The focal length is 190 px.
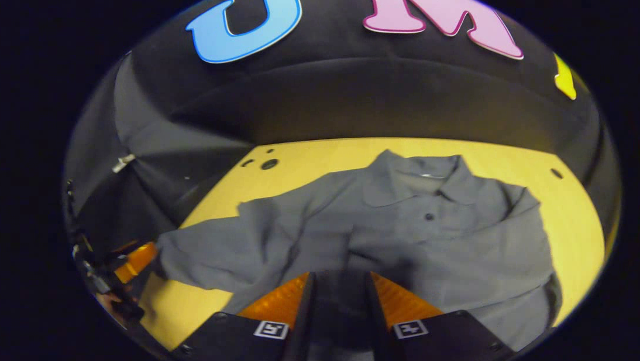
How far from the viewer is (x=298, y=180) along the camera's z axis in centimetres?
40.5

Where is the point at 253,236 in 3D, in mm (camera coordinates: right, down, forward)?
(-99, 90, 251)

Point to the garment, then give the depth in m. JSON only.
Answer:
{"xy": [409, 238], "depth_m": 0.228}

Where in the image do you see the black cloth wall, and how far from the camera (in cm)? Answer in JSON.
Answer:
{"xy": [372, 104], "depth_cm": 40.1}

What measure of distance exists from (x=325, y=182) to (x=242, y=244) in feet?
0.66

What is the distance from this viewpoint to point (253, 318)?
65 mm

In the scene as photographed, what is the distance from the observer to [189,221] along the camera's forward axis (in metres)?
0.40

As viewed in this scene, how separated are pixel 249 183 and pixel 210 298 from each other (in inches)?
12.79

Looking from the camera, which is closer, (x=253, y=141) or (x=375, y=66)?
(x=375, y=66)

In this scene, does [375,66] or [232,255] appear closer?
[232,255]

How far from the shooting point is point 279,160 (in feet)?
1.68

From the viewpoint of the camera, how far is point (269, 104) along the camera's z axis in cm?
44.7

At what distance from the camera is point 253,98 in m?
0.43

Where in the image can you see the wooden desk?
(573, 214)

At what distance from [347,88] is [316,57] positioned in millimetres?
111

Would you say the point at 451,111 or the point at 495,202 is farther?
the point at 451,111

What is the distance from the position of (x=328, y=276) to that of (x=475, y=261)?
7.67 inches

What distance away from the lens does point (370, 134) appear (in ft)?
1.59

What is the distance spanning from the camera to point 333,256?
0.759ft

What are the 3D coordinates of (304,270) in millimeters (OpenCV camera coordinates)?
(-23, 131, 218)
